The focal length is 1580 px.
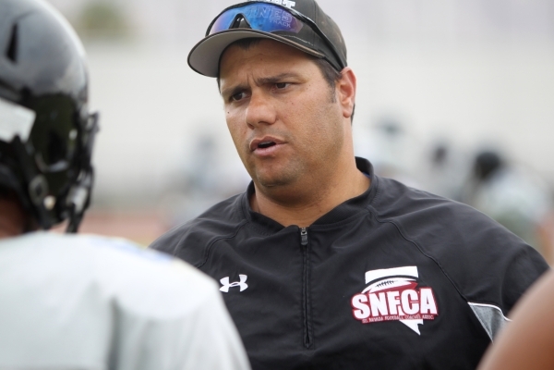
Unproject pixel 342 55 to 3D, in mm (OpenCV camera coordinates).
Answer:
(272, -542, 6609)

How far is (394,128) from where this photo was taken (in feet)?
61.2

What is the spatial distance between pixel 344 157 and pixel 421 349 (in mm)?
1412

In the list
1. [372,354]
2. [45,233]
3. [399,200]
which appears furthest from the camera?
[399,200]

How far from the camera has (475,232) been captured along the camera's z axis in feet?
18.9

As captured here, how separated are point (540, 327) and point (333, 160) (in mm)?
3173

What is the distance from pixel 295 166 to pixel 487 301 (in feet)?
3.75

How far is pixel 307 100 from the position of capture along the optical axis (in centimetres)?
625

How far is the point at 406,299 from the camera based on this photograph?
5418 millimetres

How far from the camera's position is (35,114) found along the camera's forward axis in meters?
3.49

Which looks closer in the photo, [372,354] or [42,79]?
[42,79]

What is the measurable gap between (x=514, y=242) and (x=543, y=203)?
35.7 ft

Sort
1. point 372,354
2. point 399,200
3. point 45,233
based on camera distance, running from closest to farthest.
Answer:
point 45,233, point 372,354, point 399,200

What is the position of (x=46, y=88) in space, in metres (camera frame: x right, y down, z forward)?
(-0.51, -0.22, 3.53)

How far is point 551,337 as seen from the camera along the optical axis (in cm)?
315

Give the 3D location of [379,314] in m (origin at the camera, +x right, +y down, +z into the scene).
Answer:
(0.35, 0.44, 5.35)

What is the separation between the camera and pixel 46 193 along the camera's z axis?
11.7ft

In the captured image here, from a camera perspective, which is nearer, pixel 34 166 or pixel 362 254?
pixel 34 166

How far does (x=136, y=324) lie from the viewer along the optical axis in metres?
3.05

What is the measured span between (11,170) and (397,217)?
272 centimetres

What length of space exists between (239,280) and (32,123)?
2315mm

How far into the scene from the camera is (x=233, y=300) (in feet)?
18.4

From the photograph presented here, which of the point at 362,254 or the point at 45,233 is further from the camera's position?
the point at 362,254
